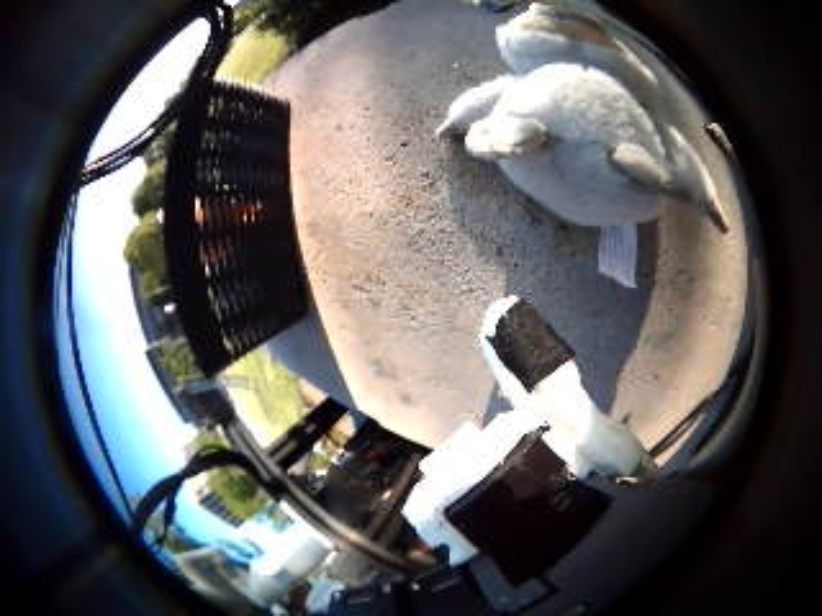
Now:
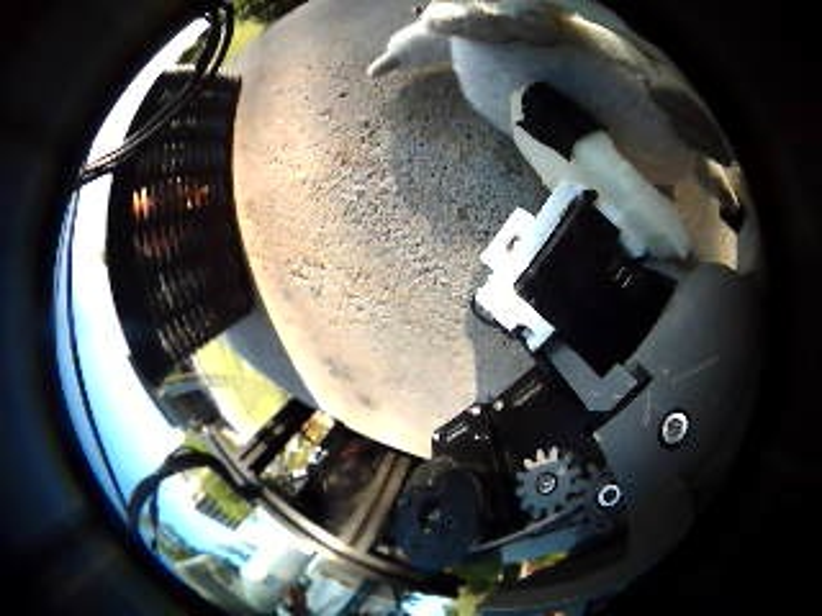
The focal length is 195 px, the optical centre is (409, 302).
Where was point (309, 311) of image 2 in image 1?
[365, 319]
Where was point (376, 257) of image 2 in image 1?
[432, 279]
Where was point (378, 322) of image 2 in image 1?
[428, 329]
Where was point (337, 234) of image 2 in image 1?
[400, 259]
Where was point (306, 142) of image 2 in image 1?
[373, 181]
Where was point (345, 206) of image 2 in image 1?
[408, 239]
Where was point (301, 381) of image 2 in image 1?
[342, 381]
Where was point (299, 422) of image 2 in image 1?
[331, 421]
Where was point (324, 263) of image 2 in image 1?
[386, 280]
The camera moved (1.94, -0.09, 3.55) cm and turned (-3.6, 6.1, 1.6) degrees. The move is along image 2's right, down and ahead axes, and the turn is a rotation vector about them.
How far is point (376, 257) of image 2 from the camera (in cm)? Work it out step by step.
Same point in image 1: (432, 279)
Lens distortion: small
Without the rotation = (432, 279) rotated by (3.6, -6.1, -1.6) degrees = (410, 266)
Parallax in x = 410 - 376 = 34 px
Pixels from centre = 410 - 409 = 1 px
Depth = (focal length * move right - pixels from centre * move ahead) / parallax = (195 * 1.94 - 1 * 3.55) / 34 = (378.3 - 3.55) / 34 = 374.75 / 34 = 11.0 cm
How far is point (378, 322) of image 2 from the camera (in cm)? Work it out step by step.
Same point in image 1: (428, 329)
Lens distortion: small
Without the rotation = (428, 329) rotated by (3.6, -6.1, -1.6) degrees = (408, 316)
Parallax in x = 408 - 378 = 30 px
Pixels from centre = 408 - 409 = -1 px
Depth = (focal length * move right - pixels from centre * move ahead) / parallax = (195 * 1.94 - (-1) * 3.55) / 30 = (378.3 - (-3.55)) / 30 = 381.85 / 30 = 12.7 cm
